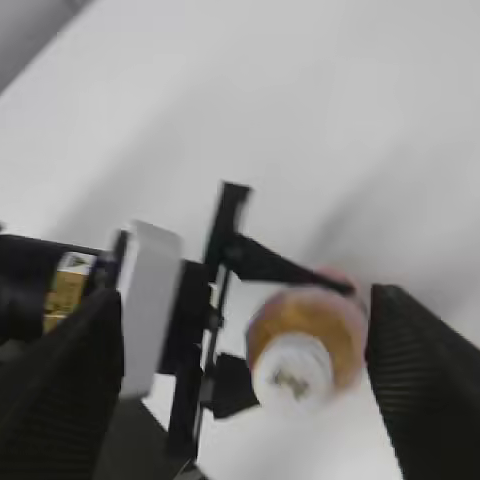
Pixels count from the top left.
TCP correction for the cap at (294, 376) (cm; use signs: + is right and down) = 2.0, 6.5
distance camera to the cap at (294, 376) (cm) = 19.8
